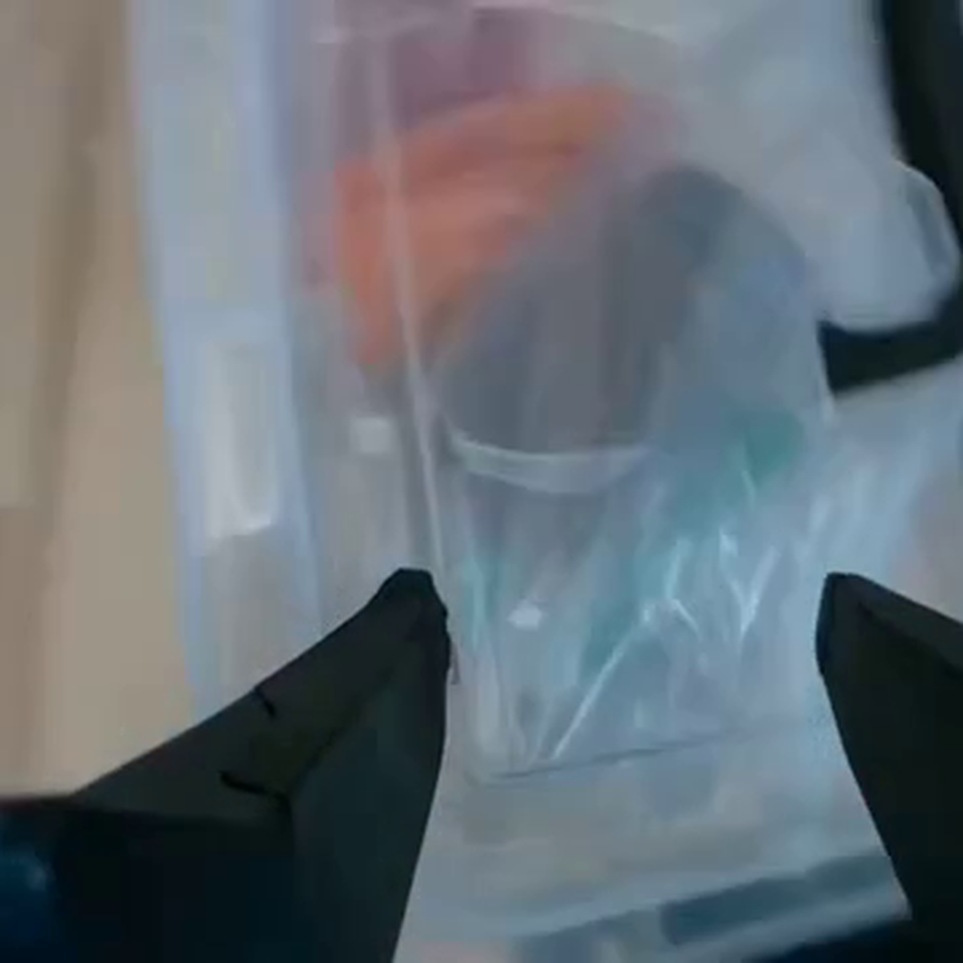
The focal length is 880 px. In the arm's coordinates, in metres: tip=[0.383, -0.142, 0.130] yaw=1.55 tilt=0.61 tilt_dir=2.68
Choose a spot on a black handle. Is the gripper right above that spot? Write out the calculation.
Black handle: pixel (937, 97)
Where the gripper would land: (445, 638)
Gap right in the picture ≈ 0.162 m
Gap up in the picture ≈ 0.183 m
Picture right, in the arm's axes = (cos(yaw), sin(yaw)) = (cos(1.55), sin(1.55)) = (0.021, 1.000)
Picture up, in the arm's axes = (-sin(yaw), cos(yaw)) = (-1.000, 0.021)
Move = gap right × picture right + gap up × picture up = 0.162 × (0.021, 1.000) + 0.183 × (-1.000, 0.021) = (-0.180, 0.166) m
New position = tip + move = (0.383, -0.142) + (-0.180, 0.166) = (0.203, 0.024) m
Distance to move = √((-0.180)² + 0.166²) = 0.245 m
Lined up (within 0.02 m)? 0.245 ≥ 0.02, so no
